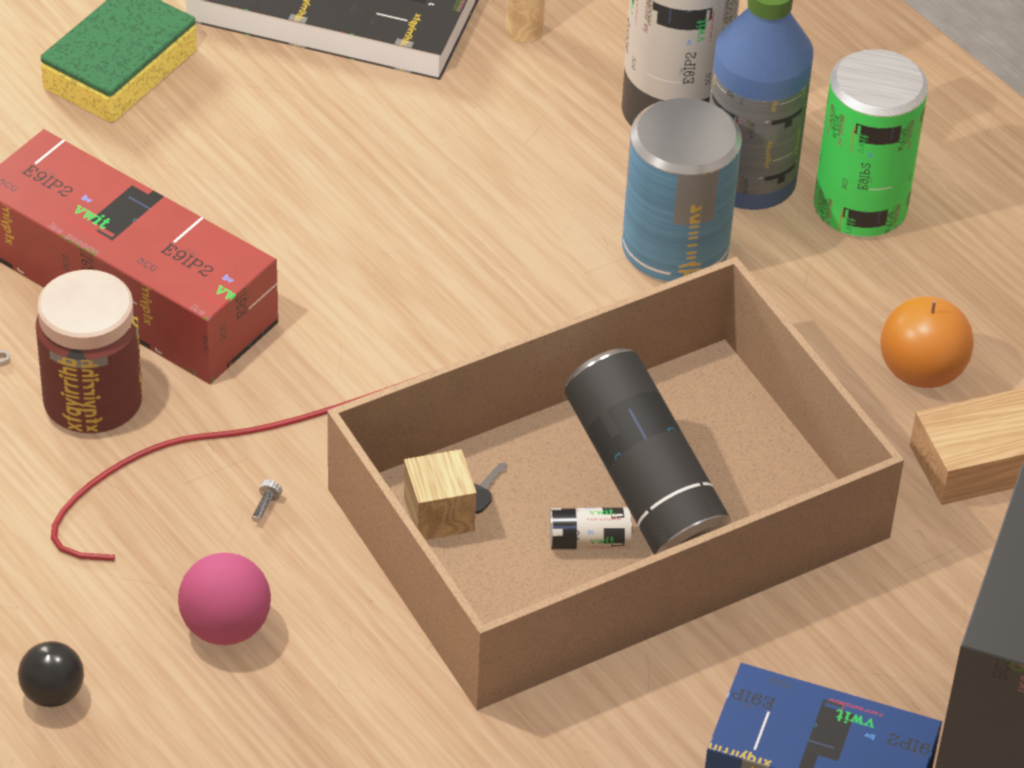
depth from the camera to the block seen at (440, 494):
2.13 m.
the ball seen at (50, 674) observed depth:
2.03 m.
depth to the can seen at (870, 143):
2.29 m.
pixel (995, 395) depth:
2.21 m.
